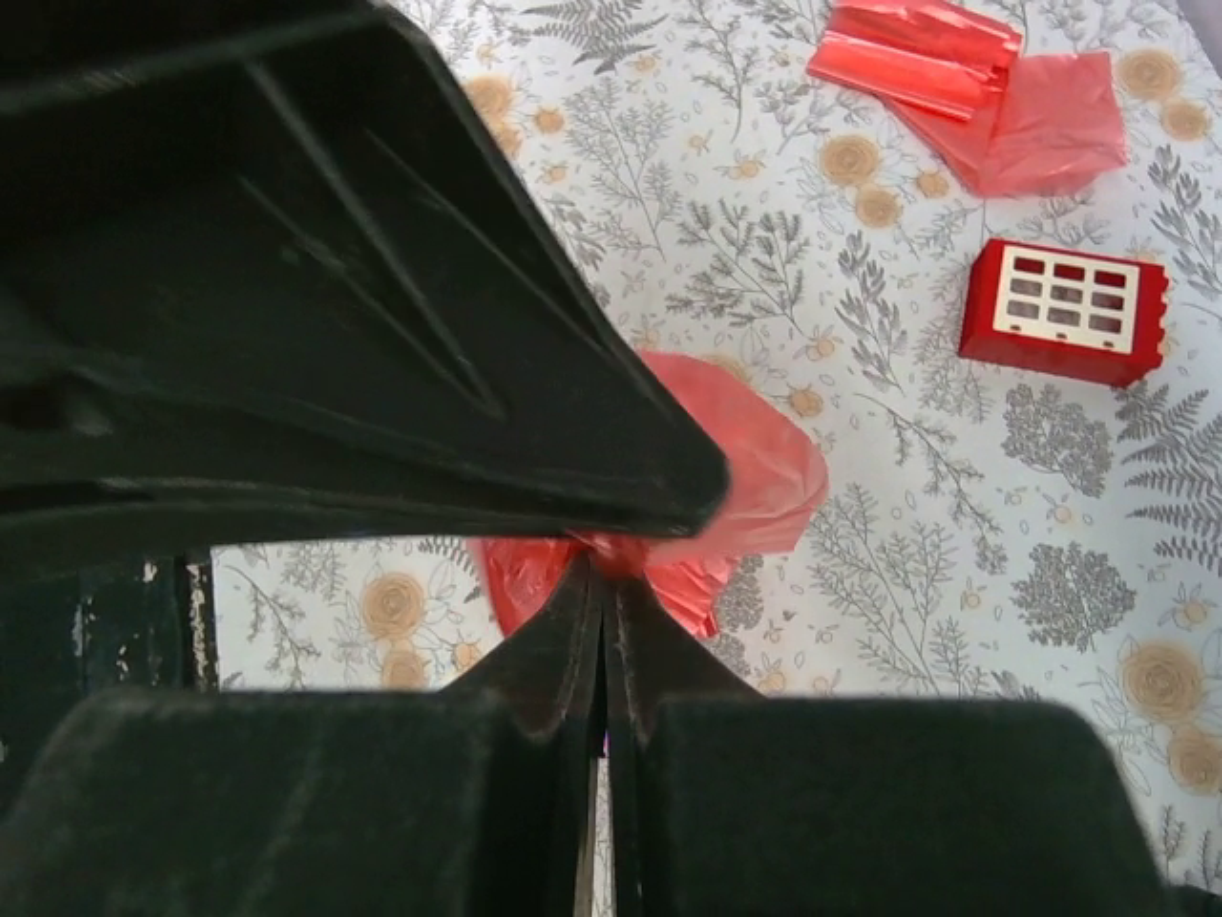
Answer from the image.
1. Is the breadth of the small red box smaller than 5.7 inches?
yes
